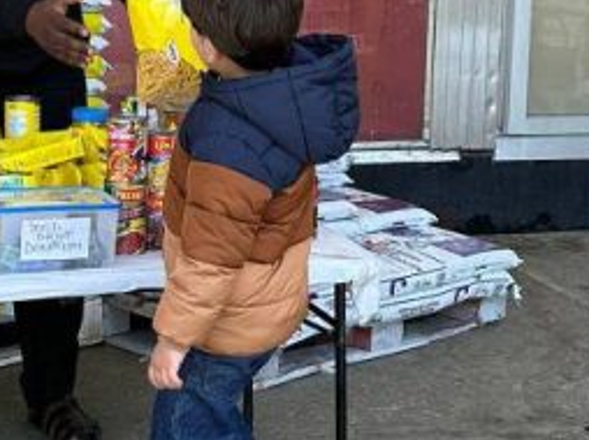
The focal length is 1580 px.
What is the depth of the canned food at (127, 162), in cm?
353.1
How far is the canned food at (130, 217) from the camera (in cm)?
352.0
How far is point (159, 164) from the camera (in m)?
3.599
